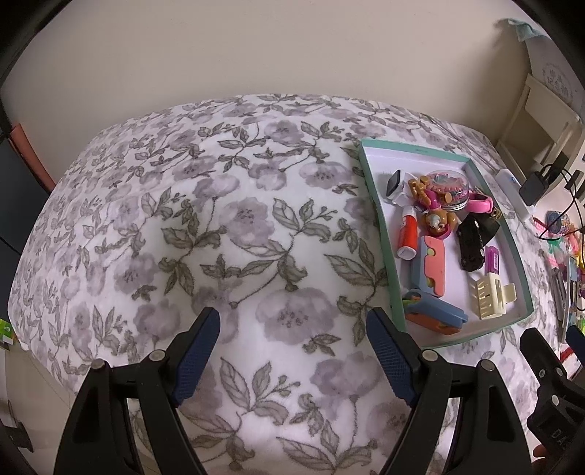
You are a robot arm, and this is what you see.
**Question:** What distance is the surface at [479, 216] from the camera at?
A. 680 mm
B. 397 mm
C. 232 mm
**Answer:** C

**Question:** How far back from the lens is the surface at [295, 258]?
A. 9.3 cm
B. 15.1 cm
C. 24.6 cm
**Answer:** C

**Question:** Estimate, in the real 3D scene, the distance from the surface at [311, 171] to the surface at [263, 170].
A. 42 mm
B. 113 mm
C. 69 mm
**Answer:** C

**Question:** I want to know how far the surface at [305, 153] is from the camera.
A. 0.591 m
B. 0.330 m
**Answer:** B

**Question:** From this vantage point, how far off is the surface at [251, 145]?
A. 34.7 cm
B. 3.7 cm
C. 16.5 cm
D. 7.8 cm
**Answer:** A

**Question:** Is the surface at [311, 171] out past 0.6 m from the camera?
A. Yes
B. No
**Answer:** B

